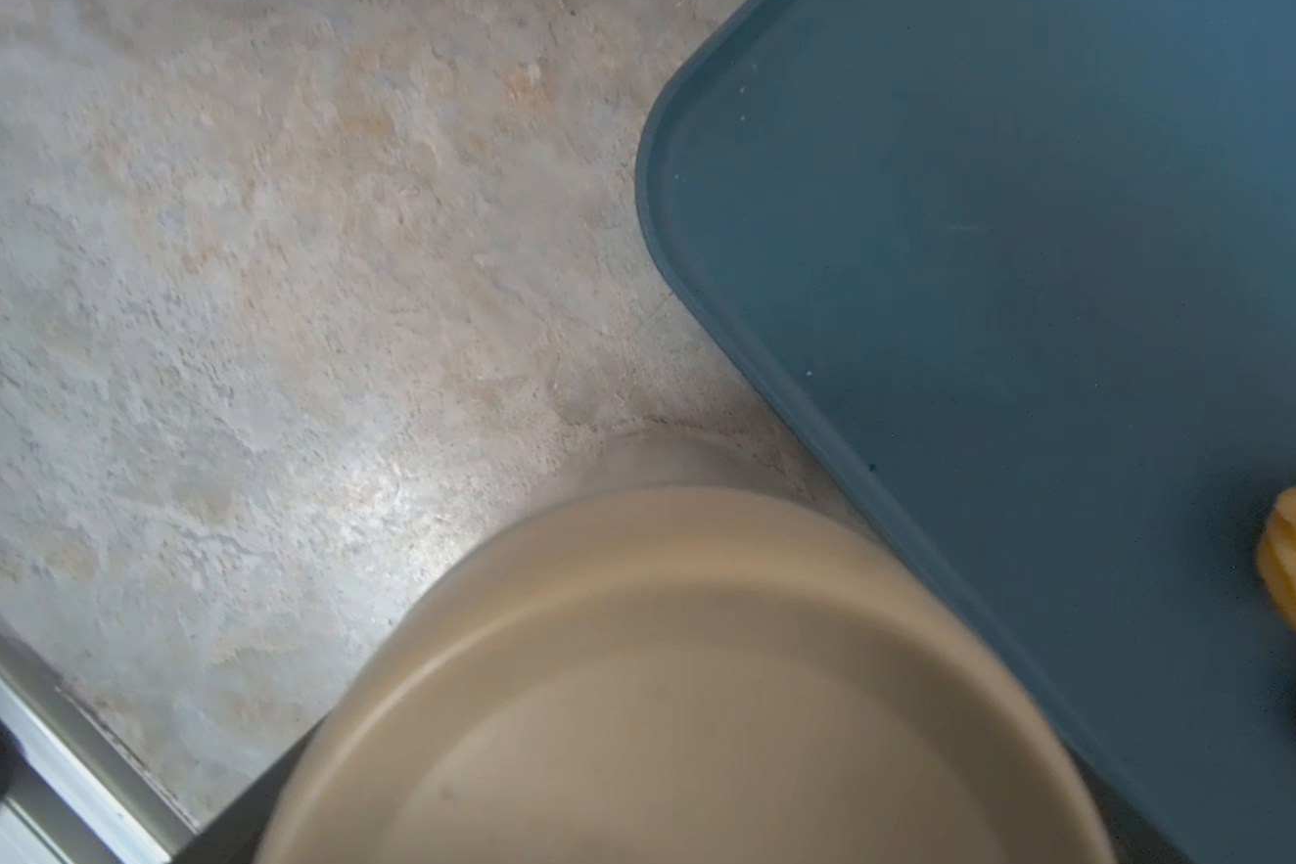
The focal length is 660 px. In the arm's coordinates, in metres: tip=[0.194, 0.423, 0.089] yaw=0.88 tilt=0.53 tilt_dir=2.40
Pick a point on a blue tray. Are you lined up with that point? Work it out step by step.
Blue tray: at (1111, 178)
Where the gripper would land: (669, 593)
Offset right in the image ≈ 0.112 m
Offset up in the image ≈ 0.099 m
Image right, in the arm's axes = (cos(yaw), sin(yaw)) = (cos(0.88), sin(0.88)) = (0.637, 0.771)
Image up, in the arm's axes = (-sin(yaw), cos(yaw)) = (-0.771, 0.637)
Move = offset right × image right + offset up × image up = 0.112 × (0.637, 0.771) + 0.099 × (-0.771, 0.637) = (-0.005, 0.149) m
New position = tip + move = (0.194, 0.423) + (-0.005, 0.149) = (0.189, 0.572) m
Distance to move = √((-0.005)² + 0.149²) = 0.149 m
Lined up (within 0.02 m)? 0.149 ≥ 0.02, so no
